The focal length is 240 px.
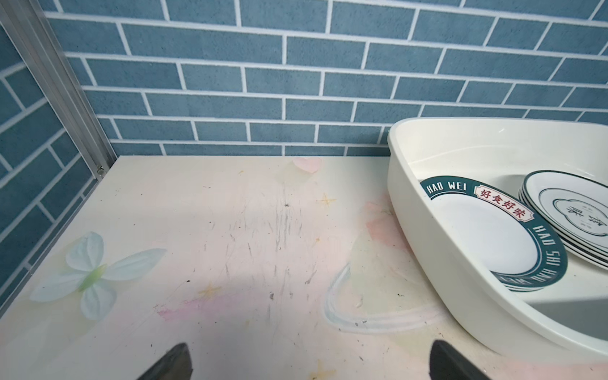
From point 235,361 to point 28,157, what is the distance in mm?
372

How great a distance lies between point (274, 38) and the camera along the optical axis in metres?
0.371

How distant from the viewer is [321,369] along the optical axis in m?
0.203

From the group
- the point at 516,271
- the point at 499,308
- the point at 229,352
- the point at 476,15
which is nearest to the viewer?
the point at 499,308

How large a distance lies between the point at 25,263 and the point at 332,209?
398 millimetres

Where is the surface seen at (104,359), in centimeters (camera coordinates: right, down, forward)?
(-17.0, 13.5, 20.4)

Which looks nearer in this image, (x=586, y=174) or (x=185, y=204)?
(x=185, y=204)

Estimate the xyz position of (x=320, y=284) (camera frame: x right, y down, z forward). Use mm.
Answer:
(19, 98, 264)

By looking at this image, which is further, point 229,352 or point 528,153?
point 528,153

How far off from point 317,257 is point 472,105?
1.314 ft

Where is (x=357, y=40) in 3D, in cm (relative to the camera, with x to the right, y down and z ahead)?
(8.1, -20.8, 37.8)

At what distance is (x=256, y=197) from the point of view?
363mm

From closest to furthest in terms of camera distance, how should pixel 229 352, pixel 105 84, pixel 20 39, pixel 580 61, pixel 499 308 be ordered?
1. pixel 499 308
2. pixel 229 352
3. pixel 20 39
4. pixel 105 84
5. pixel 580 61

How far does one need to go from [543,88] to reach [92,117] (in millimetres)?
775

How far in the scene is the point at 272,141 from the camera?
0.466m

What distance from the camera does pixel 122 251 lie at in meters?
0.285

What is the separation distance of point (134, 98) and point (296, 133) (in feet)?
0.862

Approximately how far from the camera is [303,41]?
37.5cm

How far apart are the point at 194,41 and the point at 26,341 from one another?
0.366 meters

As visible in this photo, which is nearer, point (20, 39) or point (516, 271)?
point (516, 271)

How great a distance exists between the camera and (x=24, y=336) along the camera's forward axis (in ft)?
0.703

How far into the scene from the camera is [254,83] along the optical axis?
405 mm

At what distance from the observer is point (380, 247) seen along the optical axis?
0.998 feet
